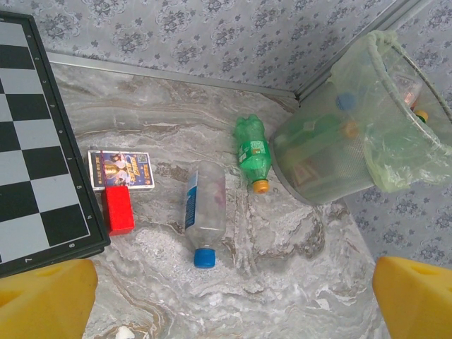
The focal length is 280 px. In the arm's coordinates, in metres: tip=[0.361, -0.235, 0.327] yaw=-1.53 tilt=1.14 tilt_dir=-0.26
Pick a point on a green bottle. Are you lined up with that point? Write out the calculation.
Green bottle: pixel (252, 152)
Spot straight below the gripper: (82, 332)
Gap right in the picture ≈ 0.203 m
Gap up in the picture ≈ 0.301 m
Picture right, in the arm's axes = (cos(yaw), sin(yaw)) = (cos(-1.53), sin(-1.53)) = (0.041, -0.999)
Picture up, in the arm's axes = (-sin(yaw), cos(yaw)) = (0.999, 0.041)
Move = gap right × picture right + gap up × picture up = 0.203 × (0.041, -0.999) + 0.301 × (0.999, 0.041) = (0.309, -0.190) m
New position = tip + move = (0.361, -0.235) + (0.309, -0.190) = (0.670, -0.425) m
Length of the move = √(0.309² + (-0.190)²) = 0.363 m
Lined up (within 0.02 m)? 0.363 ≥ 0.02, so no
